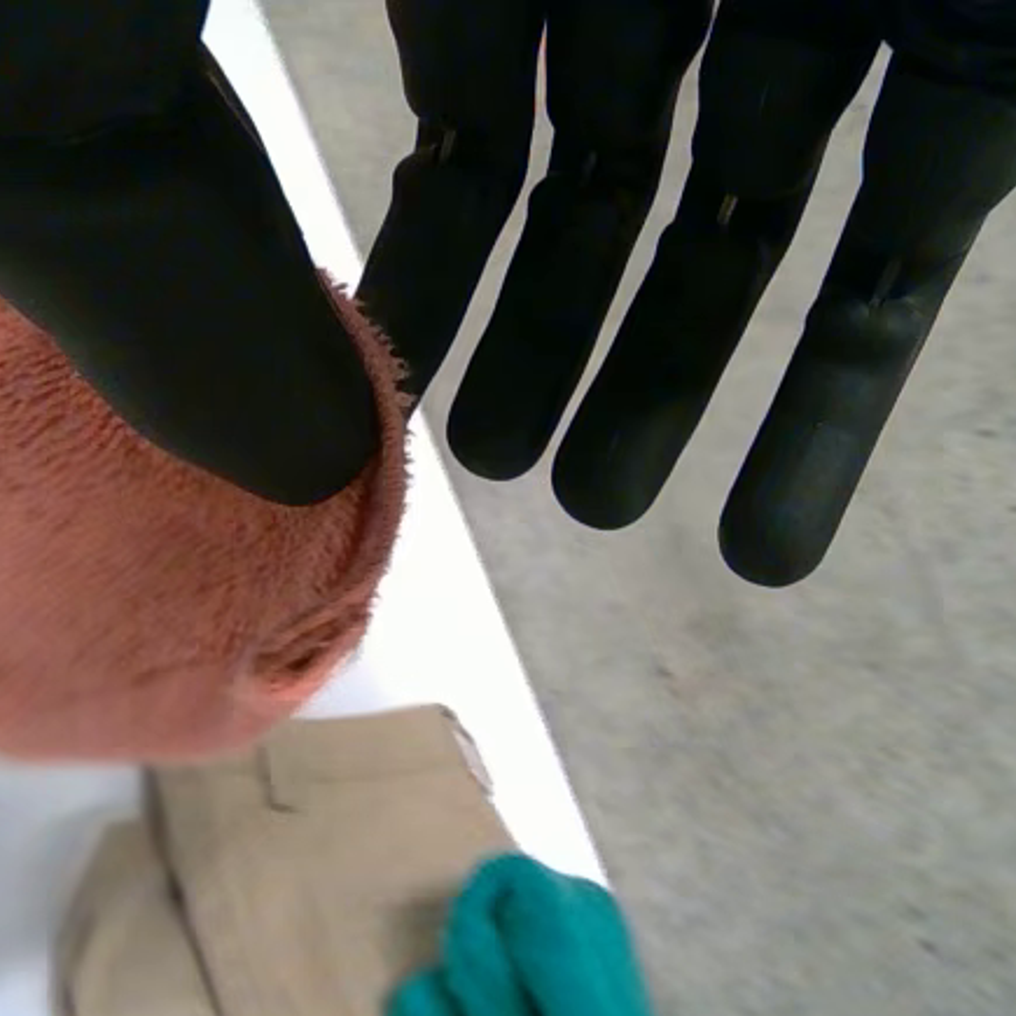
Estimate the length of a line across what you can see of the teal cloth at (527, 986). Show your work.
Real size ≈ 8.8 cm
Edge pixels: (398, 986), (645, 986)
Size in the image = 645 - 398 = 247 px
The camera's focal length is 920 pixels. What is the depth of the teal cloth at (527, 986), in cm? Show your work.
Distance from the camera = focal length * real size / size in the image = 920 * 8.8 / 247 = 32.8 cm
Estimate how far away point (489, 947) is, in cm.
31.5
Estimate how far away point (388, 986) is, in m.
0.344
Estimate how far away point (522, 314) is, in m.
0.132
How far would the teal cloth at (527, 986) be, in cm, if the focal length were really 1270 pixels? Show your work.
Distance from the camera = focal length * real size / size in the image = 1270 * 8.8 / 247 = 45.2 cm
